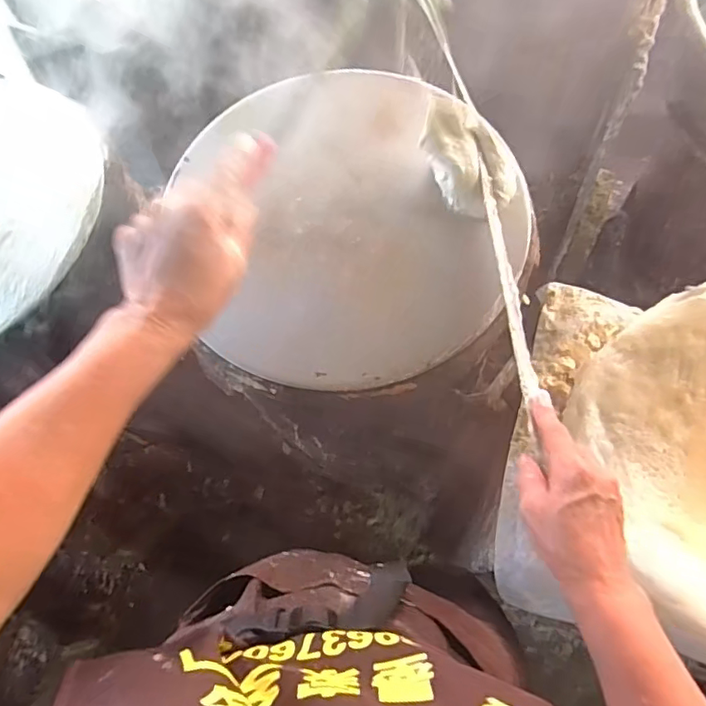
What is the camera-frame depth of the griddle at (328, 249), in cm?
56.2
